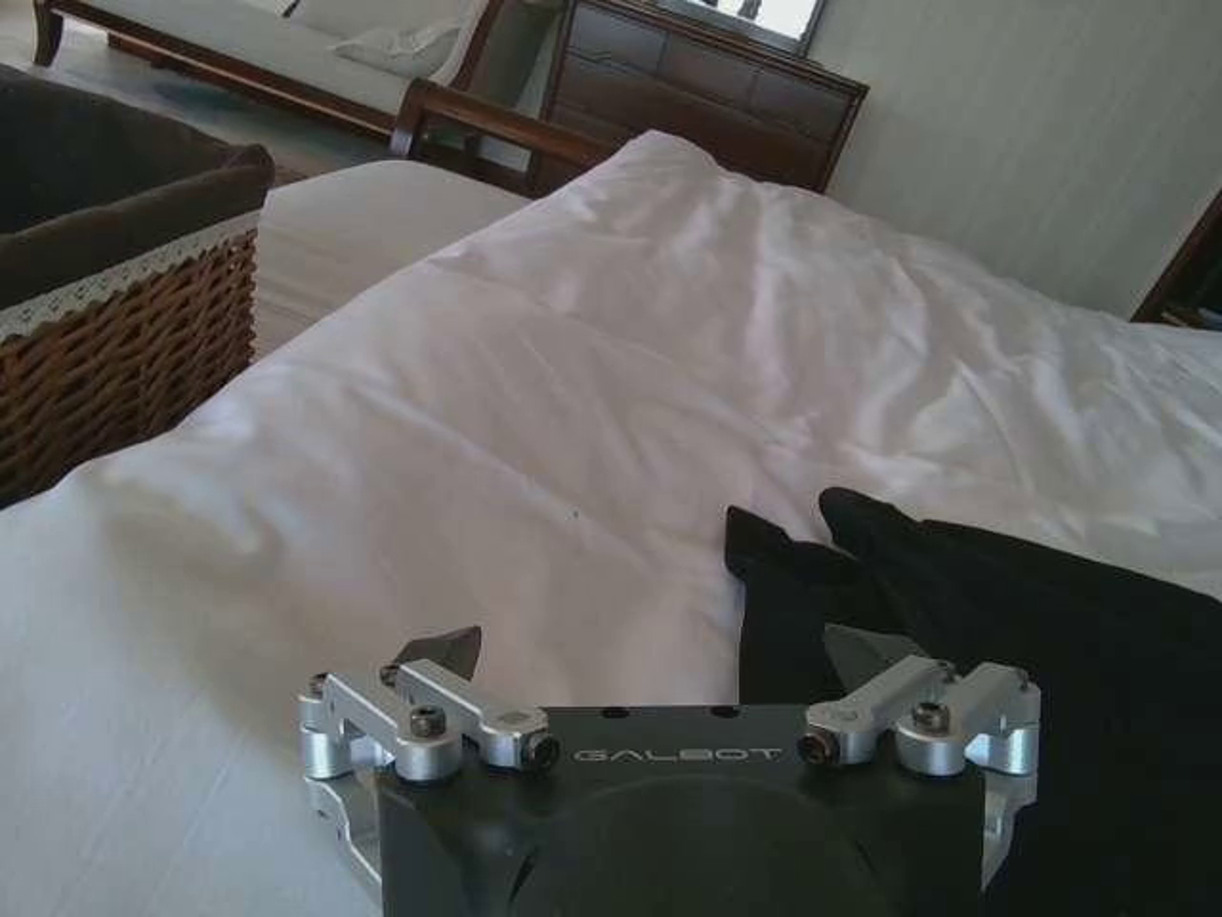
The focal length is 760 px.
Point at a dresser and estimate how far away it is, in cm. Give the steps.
Position in the image: (638, 67)
Edge pixels: (558, 46), (842, 148)
Span in the image = √((842 − 558)² + (148 − 46)²) = 302 px
Real span ≈ 113.1 cm
Depth = focal length × real span ÷ span in the image = 760 × 113.1 ÷ 302 = 284.6 cm
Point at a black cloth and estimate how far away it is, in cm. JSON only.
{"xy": [1117, 644], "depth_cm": 35.3}
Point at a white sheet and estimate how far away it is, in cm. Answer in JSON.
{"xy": [510, 444], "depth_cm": 33.9}
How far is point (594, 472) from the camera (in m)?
0.36
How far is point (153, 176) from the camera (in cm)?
50.2
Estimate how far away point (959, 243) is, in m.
3.32
